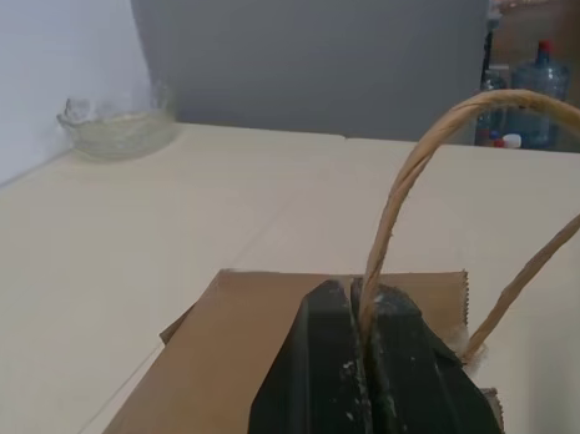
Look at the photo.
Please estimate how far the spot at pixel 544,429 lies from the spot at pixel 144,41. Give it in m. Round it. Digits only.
0.91
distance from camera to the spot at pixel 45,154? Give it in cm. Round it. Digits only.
77
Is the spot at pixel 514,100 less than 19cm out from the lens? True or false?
true
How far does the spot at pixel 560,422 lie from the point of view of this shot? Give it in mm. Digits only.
272
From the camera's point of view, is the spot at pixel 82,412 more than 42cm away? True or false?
false
